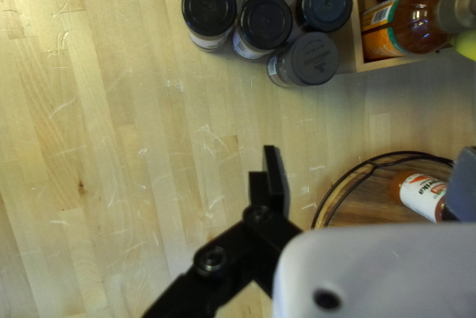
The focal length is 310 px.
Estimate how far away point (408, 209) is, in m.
0.394
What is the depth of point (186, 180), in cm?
38.4
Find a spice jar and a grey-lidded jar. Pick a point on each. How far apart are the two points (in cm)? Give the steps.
Spice jar: pixel (263, 29), depth ≈ 25.6 cm
Grey-lidded jar: pixel (302, 64), depth ≈ 26.0 cm
Difference in the image plane ≈ 4.4 cm
Depth difference = 26.0 - 25.6 = 0.4 cm
Distance = √(difference in the image plane² + depth difference²) = √(4.4² + 0.4²) = 4.4 cm
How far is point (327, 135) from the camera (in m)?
0.392
